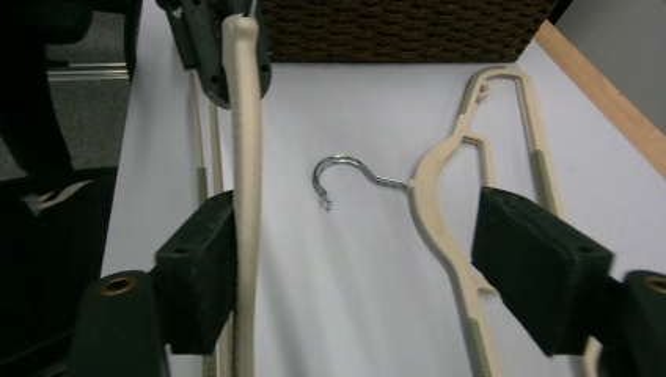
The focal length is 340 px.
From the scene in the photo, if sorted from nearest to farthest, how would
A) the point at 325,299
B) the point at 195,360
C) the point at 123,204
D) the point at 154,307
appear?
the point at 154,307 → the point at 195,360 → the point at 325,299 → the point at 123,204

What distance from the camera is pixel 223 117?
310mm

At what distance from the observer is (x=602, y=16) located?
1.25m

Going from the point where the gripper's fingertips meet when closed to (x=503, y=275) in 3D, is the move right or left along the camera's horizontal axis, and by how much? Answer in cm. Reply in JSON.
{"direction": "right", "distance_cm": 3.6}

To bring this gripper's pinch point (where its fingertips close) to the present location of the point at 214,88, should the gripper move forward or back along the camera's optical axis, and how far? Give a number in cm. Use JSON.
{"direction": "forward", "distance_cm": 1.8}

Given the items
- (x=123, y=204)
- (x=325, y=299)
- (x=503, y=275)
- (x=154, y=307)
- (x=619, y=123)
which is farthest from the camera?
(x=619, y=123)

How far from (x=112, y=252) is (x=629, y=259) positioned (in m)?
0.39

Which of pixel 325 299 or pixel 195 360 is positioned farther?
pixel 325 299

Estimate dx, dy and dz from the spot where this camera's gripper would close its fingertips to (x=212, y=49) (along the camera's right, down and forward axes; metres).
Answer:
(-0.053, -0.058, 0.014)

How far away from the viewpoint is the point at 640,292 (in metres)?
0.06

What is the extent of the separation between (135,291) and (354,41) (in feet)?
1.12

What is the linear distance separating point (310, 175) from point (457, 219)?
0.413ft

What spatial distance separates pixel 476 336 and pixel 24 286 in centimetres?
36.0

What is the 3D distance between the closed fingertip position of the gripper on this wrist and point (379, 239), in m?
0.15

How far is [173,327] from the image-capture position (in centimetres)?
7.0

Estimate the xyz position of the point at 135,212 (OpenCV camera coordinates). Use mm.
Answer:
(-141, 18, 244)

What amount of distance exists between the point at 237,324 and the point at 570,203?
321mm

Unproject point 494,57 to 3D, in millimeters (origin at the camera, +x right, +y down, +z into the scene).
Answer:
(194, -157, 407)

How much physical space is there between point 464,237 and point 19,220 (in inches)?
16.49

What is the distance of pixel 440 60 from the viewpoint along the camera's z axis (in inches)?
15.56

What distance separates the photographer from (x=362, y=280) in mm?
236

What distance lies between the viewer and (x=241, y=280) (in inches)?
3.40

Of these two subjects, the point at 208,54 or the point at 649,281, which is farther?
the point at 208,54

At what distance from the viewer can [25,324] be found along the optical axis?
0.27 metres

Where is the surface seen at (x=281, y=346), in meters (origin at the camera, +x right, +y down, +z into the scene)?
(-0.030, 0.095, 0.205)

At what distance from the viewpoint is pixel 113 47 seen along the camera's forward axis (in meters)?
1.34

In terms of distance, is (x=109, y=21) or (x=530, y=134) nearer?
(x=530, y=134)
